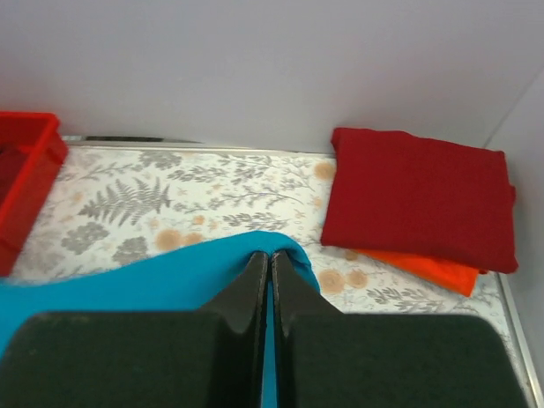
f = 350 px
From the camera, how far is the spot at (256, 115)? ~60.5 cm
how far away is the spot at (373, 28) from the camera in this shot ~45.3 cm
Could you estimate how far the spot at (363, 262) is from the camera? ~52.8 cm
